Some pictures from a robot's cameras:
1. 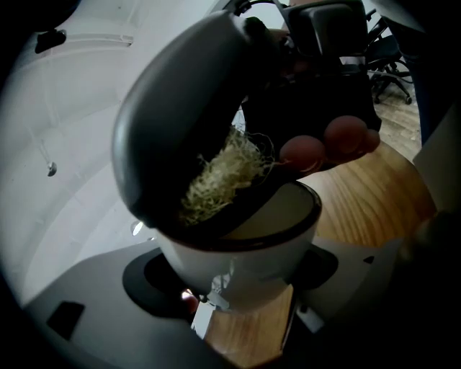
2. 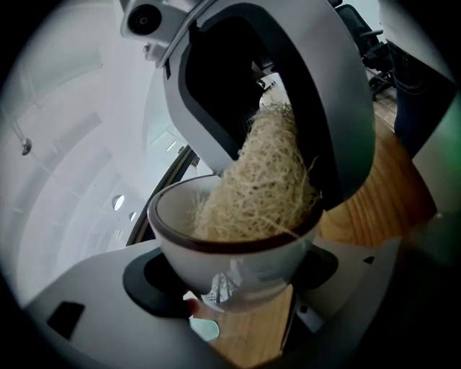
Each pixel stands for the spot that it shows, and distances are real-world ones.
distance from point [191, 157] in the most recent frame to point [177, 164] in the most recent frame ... 101 mm
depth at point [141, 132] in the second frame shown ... 1825 mm
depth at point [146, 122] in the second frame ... 1732 mm
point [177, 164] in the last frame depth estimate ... 521 mm
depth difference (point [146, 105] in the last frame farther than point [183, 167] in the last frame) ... 840 mm
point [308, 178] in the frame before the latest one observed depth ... 296 mm
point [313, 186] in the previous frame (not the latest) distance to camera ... 262 mm
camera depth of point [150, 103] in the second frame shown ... 1449 mm
